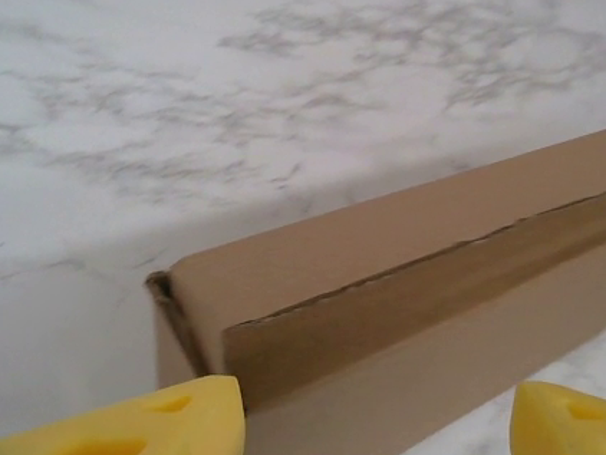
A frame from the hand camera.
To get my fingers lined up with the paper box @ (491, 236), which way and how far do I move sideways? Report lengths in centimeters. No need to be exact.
Estimate: 3 centimeters to the right.
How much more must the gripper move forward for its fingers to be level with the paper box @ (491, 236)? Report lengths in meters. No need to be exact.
The paper box @ (491, 236): 0.08 meters.
